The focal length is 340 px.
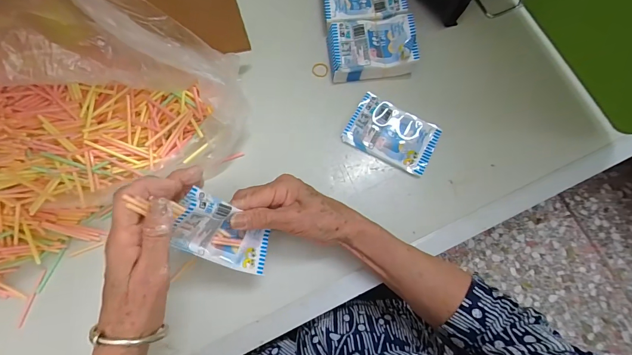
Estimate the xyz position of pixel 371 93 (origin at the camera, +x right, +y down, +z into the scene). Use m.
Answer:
(0.071, -0.108, 0.435)

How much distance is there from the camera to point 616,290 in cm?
104.3

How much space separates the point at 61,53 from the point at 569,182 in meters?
0.555

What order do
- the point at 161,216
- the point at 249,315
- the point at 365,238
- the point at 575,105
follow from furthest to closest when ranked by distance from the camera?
the point at 575,105
the point at 249,315
the point at 365,238
the point at 161,216

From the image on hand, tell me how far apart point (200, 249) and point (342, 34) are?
31.1cm

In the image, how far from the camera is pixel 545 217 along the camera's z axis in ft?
3.529

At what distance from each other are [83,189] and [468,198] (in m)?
0.444

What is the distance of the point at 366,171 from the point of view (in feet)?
1.366

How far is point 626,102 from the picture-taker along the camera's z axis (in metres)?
0.473

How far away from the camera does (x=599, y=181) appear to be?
3.726ft

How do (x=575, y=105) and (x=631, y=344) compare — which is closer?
(x=575, y=105)

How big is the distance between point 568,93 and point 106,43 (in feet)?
1.712

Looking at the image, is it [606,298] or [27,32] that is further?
[606,298]

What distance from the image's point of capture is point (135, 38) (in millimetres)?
292

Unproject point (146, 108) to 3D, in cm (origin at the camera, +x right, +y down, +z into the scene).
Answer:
(-20.1, -8.2, 40.0)

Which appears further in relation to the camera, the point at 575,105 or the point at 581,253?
the point at 581,253

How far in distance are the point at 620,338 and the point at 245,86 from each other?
129.1 cm

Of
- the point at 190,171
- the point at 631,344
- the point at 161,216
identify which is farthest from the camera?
the point at 631,344

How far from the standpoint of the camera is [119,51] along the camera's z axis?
1.063ft

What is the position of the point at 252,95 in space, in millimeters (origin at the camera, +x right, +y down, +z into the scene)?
(-87, -112, 459)

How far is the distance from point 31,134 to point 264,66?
0.278m

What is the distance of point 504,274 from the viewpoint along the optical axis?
101.0 cm

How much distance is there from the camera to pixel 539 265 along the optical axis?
103.0cm
